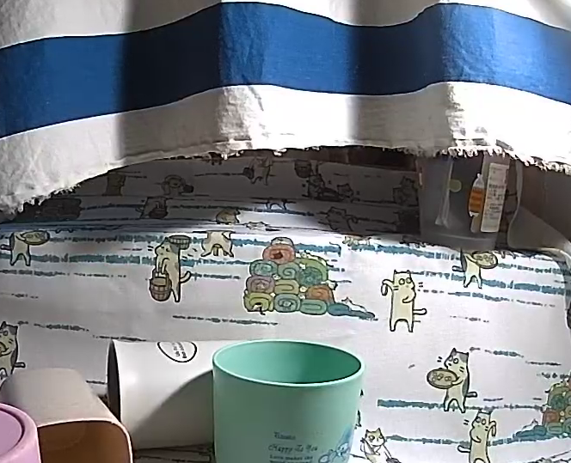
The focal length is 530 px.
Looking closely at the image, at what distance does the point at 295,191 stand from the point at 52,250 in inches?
10.73

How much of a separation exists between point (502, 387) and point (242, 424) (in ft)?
0.885

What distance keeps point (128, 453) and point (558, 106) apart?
401 millimetres

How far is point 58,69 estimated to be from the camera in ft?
1.100

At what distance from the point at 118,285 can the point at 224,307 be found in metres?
0.091

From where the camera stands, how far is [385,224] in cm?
52.4

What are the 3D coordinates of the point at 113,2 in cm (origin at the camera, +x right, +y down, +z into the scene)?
(-12.2, -18.6, 37.3)

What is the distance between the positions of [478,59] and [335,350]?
0.241m

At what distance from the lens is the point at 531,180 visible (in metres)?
0.527

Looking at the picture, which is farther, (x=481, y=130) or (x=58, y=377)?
(x=481, y=130)

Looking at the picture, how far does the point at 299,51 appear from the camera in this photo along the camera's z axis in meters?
0.392

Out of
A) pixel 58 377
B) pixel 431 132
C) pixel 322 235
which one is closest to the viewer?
pixel 58 377

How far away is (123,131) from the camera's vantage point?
39.1cm

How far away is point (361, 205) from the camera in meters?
0.559

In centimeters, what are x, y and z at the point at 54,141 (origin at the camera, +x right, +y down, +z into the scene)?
(-15.4, -6.7, 33.6)

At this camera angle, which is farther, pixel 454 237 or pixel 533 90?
pixel 454 237

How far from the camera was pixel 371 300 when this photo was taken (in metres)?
0.434

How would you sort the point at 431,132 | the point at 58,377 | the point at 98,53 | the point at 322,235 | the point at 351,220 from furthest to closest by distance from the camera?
the point at 351,220 → the point at 322,235 → the point at 431,132 → the point at 98,53 → the point at 58,377

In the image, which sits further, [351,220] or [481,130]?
[351,220]

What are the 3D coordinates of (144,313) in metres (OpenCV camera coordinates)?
(-0.117, 0.067, 0.422)

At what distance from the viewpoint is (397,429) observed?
0.411m

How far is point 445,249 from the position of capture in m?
0.446

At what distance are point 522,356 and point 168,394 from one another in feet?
1.040
